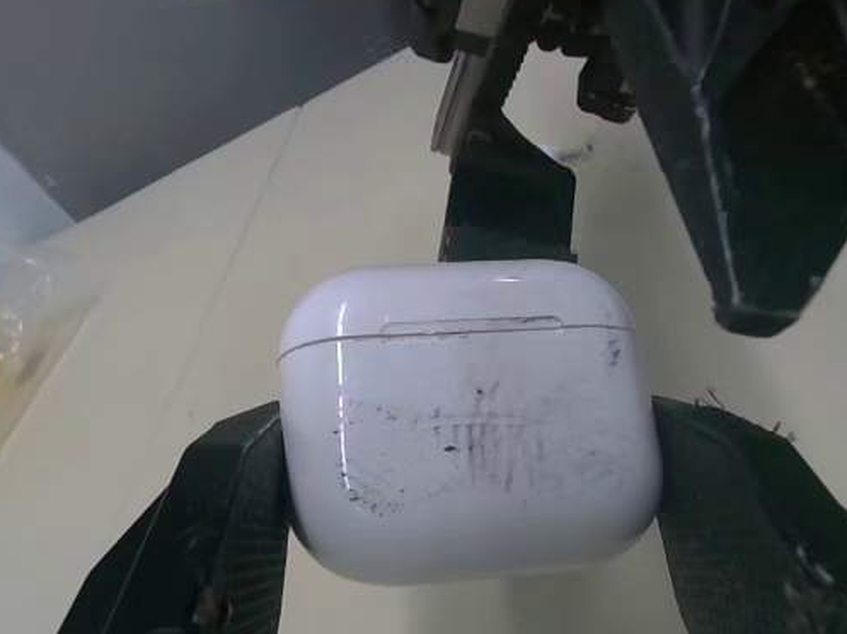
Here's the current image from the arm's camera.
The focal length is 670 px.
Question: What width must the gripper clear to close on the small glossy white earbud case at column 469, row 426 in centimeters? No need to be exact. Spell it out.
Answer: Five centimetres.

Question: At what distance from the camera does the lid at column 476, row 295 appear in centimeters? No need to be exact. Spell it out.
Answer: Nine centimetres.

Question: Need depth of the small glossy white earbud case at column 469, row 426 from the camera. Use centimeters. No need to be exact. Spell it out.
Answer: Eight centimetres.

